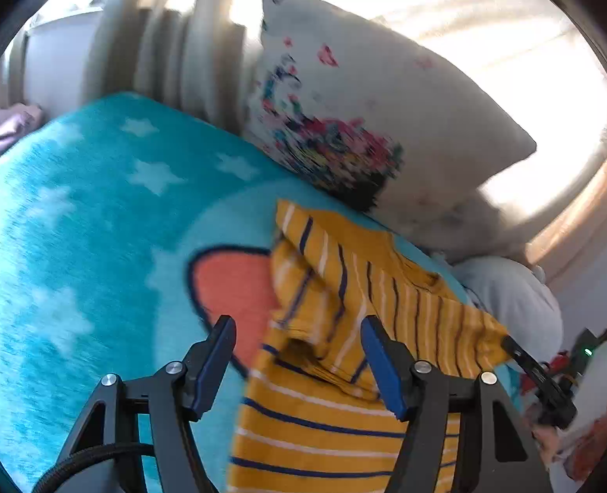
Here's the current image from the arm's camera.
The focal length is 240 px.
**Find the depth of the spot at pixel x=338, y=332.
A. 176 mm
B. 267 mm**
A

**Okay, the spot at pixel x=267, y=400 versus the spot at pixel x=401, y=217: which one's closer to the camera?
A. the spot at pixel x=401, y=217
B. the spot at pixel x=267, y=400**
B

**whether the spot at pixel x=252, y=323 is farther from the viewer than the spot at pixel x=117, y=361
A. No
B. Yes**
B

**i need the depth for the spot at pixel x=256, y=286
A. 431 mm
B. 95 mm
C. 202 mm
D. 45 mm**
C

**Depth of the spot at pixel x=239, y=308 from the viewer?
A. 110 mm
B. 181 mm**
B

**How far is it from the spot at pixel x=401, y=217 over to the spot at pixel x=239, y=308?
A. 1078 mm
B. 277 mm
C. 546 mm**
B

